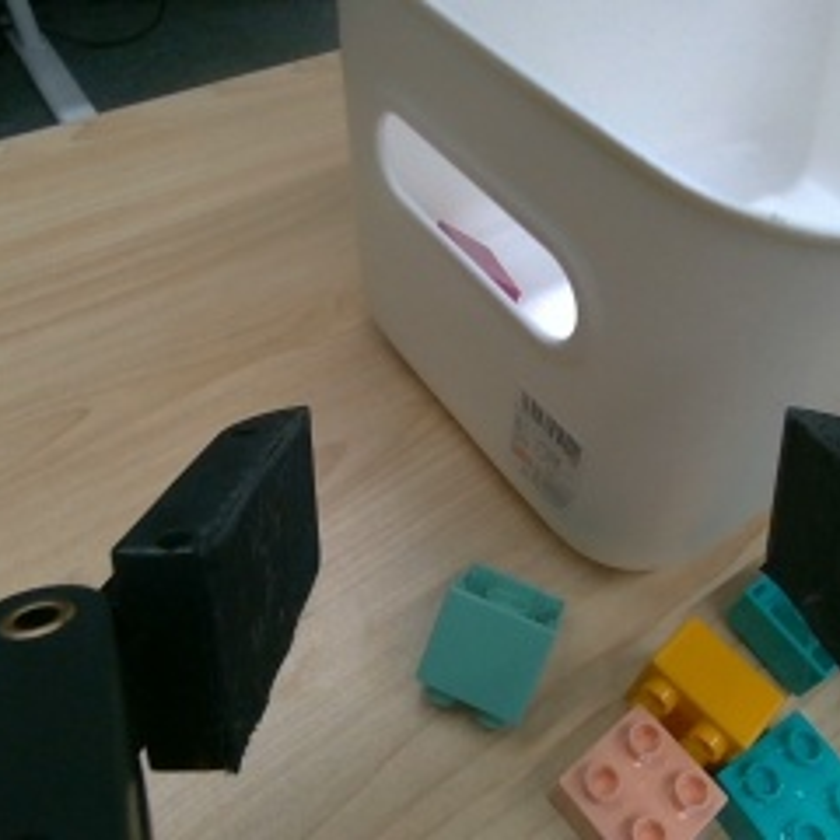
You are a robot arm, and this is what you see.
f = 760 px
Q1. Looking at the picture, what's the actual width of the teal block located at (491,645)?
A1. 32 millimeters

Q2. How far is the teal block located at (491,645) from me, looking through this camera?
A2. 205 millimeters

